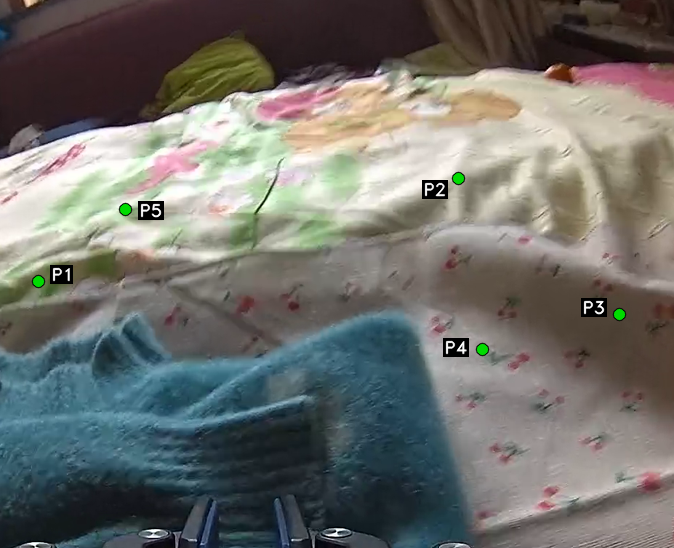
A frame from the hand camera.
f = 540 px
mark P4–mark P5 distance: 31 centimetres.
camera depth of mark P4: 24 centimetres.
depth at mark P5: 42 centimetres.
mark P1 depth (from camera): 33 centimetres.
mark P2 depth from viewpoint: 37 centimetres.
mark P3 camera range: 22 centimetres.
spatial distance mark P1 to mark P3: 35 centimetres.
